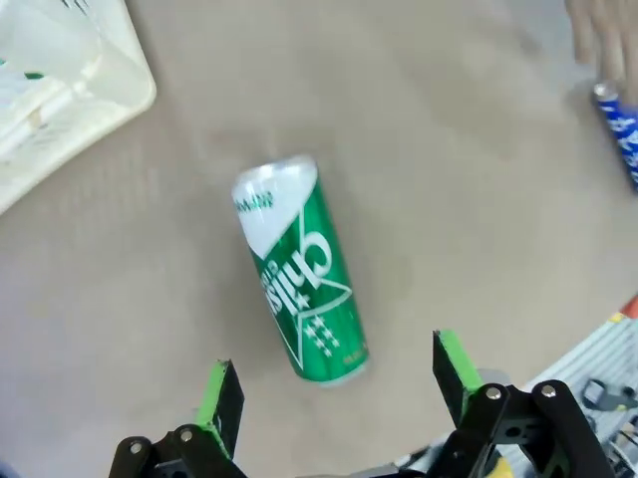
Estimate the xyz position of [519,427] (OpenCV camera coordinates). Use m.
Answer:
(0.059, 0.054, 0.085)

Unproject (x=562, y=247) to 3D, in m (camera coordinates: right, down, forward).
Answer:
(0.223, 0.002, 0.279)

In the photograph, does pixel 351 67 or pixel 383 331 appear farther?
pixel 383 331

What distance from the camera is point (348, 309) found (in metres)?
0.215

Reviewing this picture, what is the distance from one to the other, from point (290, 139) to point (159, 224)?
0.349 feet

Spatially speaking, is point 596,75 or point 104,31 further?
point 596,75

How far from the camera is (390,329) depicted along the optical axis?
267 millimetres

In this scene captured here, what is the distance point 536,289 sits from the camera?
282 millimetres

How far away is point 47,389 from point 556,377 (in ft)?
2.203

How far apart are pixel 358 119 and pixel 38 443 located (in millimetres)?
434

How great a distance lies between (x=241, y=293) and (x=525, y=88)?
280 mm

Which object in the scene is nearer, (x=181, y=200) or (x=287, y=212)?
(x=287, y=212)

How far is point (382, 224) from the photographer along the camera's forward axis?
0.251m

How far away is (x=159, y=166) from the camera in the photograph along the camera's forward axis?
223mm

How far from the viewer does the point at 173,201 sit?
9.02 inches

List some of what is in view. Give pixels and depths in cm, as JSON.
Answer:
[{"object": "green can", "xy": [300, 270], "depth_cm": 19.7}]

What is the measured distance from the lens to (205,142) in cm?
22.5

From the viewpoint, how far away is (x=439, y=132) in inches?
9.62
